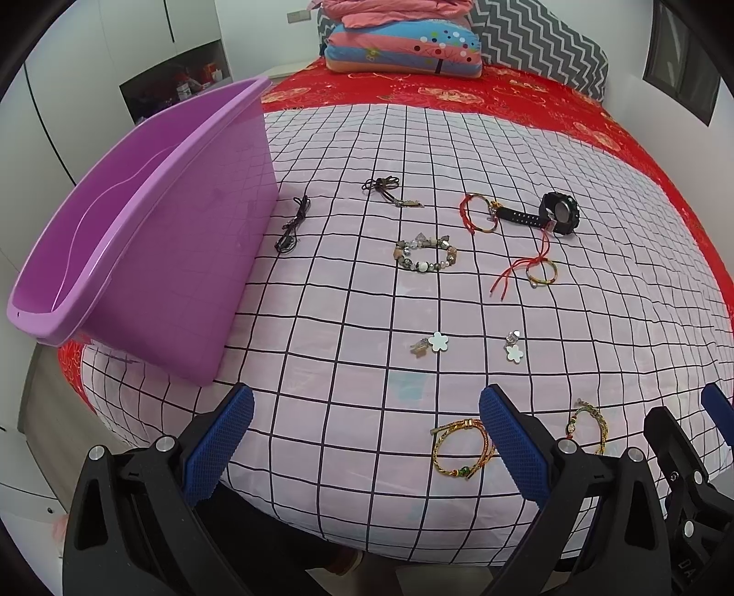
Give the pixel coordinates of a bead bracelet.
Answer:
[425,253]

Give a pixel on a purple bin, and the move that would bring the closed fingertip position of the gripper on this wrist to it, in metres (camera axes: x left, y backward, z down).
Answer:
(137, 229), offset (0.128, 0.016, -0.078)

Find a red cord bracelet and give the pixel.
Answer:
(477,211)

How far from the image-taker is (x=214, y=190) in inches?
8.07

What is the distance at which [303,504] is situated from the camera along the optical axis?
206 millimetres

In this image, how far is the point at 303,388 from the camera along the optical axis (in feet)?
0.80

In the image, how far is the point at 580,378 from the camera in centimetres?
22.8

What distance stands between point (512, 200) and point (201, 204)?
41.3cm

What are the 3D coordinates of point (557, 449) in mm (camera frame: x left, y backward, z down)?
(-57, -62, 42)

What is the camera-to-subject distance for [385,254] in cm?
32.1

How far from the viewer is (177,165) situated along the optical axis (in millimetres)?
136

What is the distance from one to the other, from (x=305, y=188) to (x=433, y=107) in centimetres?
48.5

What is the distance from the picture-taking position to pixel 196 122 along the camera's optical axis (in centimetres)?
28.5

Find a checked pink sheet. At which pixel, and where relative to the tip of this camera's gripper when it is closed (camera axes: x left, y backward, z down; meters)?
[367,312], offset (0.000, -0.152, -0.029)

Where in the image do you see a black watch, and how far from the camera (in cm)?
[557,212], 35.0 cm

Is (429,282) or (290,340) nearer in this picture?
(290,340)

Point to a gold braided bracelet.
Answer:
[461,447]

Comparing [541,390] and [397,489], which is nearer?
[397,489]

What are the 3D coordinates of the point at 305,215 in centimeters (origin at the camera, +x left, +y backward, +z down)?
(8.3, -36.2, -12.3)

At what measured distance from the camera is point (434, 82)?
0.77 m

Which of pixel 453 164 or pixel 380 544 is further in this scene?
pixel 453 164

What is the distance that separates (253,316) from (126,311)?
0.16 m

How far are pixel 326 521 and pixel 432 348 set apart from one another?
198 mm
